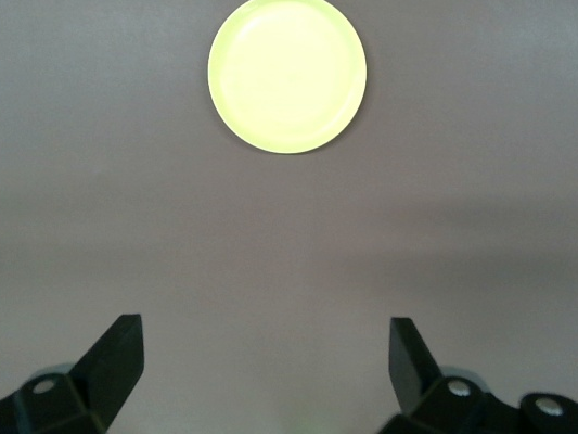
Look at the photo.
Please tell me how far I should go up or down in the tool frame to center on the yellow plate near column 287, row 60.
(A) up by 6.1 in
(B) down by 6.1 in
A
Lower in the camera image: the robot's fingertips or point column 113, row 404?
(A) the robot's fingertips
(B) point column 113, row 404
B
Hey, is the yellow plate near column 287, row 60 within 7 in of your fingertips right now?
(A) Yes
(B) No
B
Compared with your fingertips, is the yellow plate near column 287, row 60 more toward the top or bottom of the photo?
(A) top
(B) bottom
A
